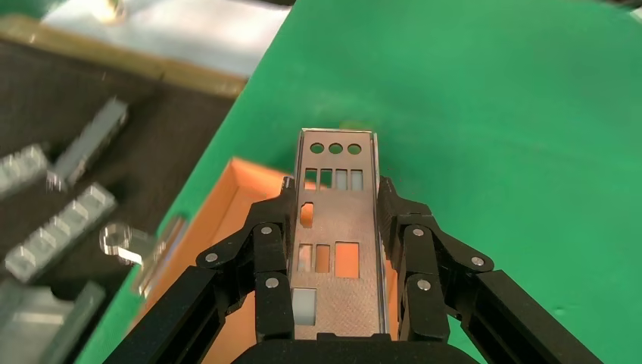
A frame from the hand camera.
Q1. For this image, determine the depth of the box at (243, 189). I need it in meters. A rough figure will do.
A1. 0.33

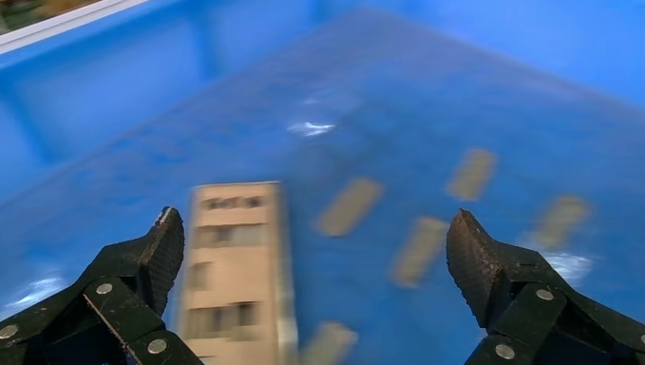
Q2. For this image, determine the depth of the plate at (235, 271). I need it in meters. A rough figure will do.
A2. 0.18

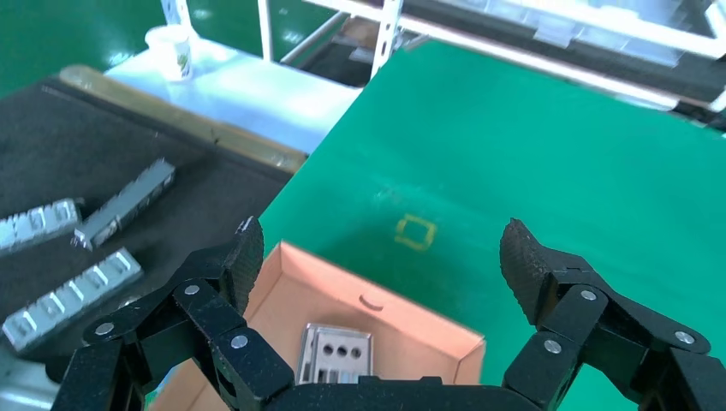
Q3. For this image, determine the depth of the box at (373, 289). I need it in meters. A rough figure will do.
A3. 0.29

